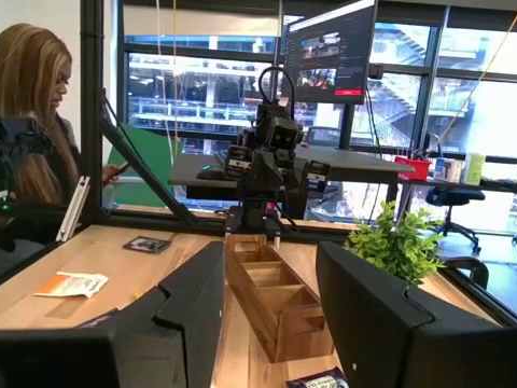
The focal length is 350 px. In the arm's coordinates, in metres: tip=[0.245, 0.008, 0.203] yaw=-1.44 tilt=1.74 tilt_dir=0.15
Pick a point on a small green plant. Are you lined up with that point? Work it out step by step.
Small green plant: pixel (391, 246)
Where the gripper would land if lowered straight down: below the picture
Error right in the picture: about 0.181 m
Error up in the picture: about 0.316 m
Picture right, in the arm's axes = (cos(yaw), sin(yaw)) = (cos(-1.44), sin(-1.44)) = (0.130, -0.991)
Picture up, in the arm's axes = (-sin(yaw), cos(yaw)) = (0.991, 0.130)
Move = error right * picture right + error up * picture up = 0.181 * (0.130, -0.991) + 0.316 * (0.991, 0.130) = (0.337, -0.138) m
Goal = tip + move = (0.245, 0.008) + (0.337, -0.138) = (0.582, -0.130) m
Distance to move = sqrt(0.337^2 + (-0.138)^2) = 0.364 m
Lined up (within 0.02 m)? 0.364 >= 0.02, so no
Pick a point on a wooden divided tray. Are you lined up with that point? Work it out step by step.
Wooden divided tray: pixel (303, 344)
Where the gripper would land if lowered straight down: below the picture
Error right in the picture: about 0.069 m
Error up in the picture: about 0.248 m
Picture right, in the arm's axes = (cos(yaw), sin(yaw)) = (cos(-1.44), sin(-1.44)) = (0.130, -0.991)
Picture up, in the arm's axes = (-sin(yaw), cos(yaw)) = (0.991, 0.130)
Move = error right * picture right + error up * picture up = 0.069 * (0.130, -0.991) + 0.248 * (0.991, 0.130) = (0.255, -0.036) m
Goal = tip + move = (0.245, 0.008) + (0.255, -0.036) = (0.500, -0.028) m
Distance to move = sqrt(0.255^2 + (-0.036)^2) = 0.258 m
Lined up (within 0.02 m)? 0.258 >= 0.02, so no
